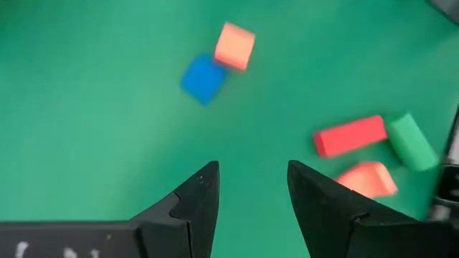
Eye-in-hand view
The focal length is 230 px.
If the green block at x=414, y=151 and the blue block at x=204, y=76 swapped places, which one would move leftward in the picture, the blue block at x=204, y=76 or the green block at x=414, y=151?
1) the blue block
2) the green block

2) the green block

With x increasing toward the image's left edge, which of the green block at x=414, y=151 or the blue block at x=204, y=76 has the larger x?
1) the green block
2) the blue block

2) the blue block

